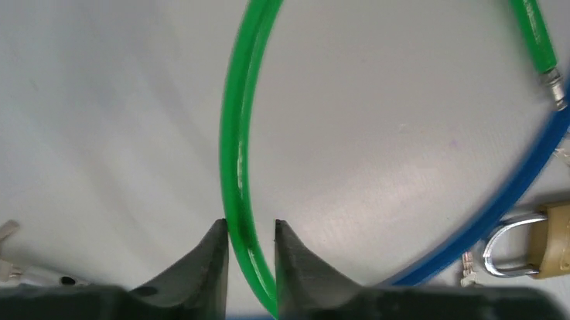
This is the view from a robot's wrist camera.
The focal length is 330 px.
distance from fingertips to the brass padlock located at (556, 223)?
26.3 centimetres.

